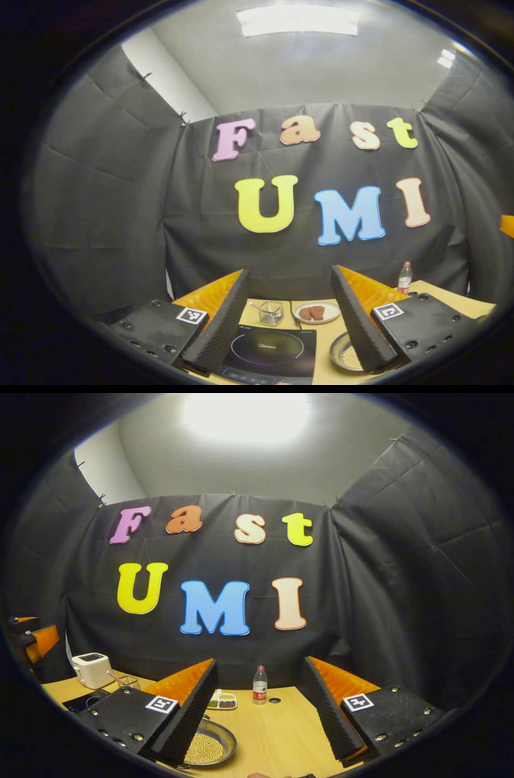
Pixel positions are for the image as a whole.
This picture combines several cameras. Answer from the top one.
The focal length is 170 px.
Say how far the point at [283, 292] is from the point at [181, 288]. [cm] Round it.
About 69 cm, straight-line.
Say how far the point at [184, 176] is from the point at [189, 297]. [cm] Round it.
About 117 cm, straight-line.
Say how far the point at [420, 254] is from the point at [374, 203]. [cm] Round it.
About 46 cm, straight-line.
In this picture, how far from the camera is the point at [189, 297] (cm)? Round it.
Depth: 9 cm.
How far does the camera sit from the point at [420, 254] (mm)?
Looks like 546 mm.
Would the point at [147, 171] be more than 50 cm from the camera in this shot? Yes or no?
yes
